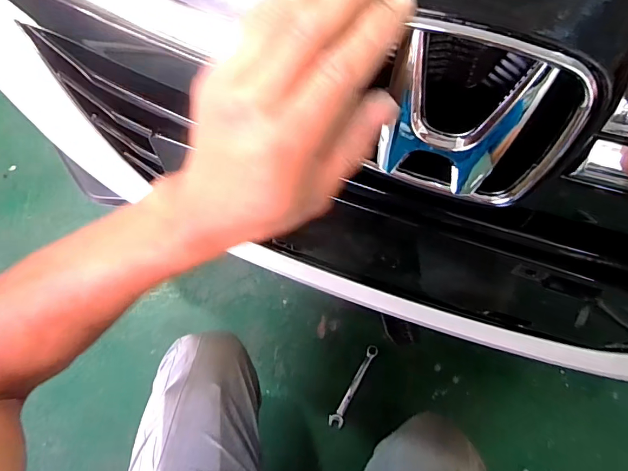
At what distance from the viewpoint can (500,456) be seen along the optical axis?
842 millimetres

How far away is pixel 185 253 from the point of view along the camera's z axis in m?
0.25

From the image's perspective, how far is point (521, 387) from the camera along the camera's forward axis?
886 millimetres

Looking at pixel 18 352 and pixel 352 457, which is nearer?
pixel 18 352

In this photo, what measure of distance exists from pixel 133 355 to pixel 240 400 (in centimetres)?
38.9

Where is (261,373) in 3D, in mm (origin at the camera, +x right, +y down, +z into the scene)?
(-109, 286, 900)

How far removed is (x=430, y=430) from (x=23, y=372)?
56.8cm

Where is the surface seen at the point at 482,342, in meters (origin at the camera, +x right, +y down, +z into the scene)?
(0.196, 0.125, 0.513)

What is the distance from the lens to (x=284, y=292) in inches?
38.05

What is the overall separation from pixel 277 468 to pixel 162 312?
1.313ft

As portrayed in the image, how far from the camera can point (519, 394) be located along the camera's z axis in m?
0.88

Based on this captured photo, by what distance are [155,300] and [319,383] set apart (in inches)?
15.71

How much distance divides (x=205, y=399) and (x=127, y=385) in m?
0.40

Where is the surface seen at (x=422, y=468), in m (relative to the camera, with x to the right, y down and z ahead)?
(0.154, 0.333, 0.626)

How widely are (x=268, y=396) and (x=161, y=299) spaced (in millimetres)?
318

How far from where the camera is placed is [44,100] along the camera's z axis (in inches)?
20.22

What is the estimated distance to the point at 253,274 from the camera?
98.7 centimetres

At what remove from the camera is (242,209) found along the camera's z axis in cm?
21.8

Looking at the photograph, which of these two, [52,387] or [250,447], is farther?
[52,387]

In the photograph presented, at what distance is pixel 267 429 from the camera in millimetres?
848

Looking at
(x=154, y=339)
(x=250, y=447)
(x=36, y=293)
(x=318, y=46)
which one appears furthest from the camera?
(x=154, y=339)

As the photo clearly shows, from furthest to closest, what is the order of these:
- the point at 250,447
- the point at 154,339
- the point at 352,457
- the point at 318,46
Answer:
the point at 154,339 → the point at 352,457 → the point at 250,447 → the point at 318,46
